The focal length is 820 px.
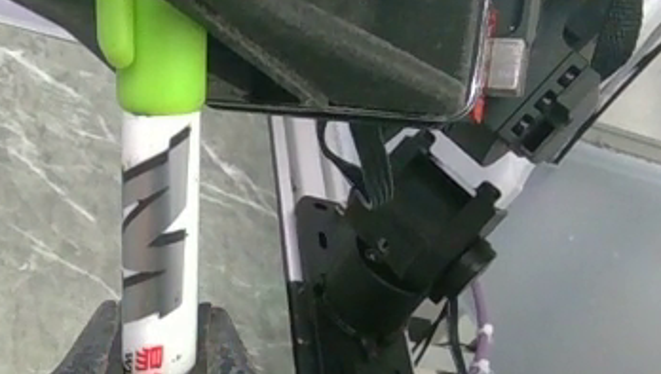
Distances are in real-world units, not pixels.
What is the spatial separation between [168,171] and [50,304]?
1.353ft

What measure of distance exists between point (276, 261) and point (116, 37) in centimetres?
49.8

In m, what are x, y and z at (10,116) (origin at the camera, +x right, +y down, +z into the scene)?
(-0.232, -0.051, 0.569)

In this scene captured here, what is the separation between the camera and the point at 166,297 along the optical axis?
10.2 centimetres

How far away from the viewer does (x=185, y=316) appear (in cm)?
10.3

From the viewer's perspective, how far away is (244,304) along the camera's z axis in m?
0.55

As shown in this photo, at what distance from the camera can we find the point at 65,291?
48.7cm

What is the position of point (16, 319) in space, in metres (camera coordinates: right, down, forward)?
(-0.185, 0.078, 0.457)

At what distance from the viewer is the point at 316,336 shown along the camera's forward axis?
537 millimetres

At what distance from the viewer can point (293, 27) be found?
0.351 ft

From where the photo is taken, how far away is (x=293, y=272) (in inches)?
22.85

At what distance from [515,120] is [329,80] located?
0.537 feet

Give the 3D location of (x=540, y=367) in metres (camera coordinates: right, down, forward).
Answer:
(0.152, 0.134, 0.631)

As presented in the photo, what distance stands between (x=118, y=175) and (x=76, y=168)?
3.1 cm

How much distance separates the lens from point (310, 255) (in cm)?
58.9

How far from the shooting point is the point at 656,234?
837 mm
